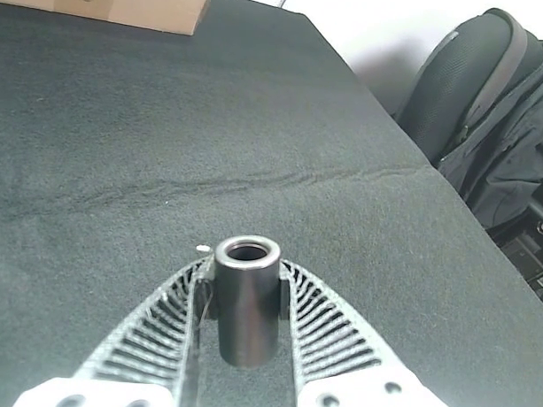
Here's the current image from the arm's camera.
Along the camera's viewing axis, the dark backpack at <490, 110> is 28.2 inches out.
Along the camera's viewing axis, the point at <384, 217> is 14.7 inches out.
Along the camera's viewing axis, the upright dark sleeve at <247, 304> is 4.7 inches out.
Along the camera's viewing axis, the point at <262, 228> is 11.5 inches out.
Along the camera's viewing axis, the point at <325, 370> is 3.4 inches out.
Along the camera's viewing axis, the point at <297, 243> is 11.8 inches out.
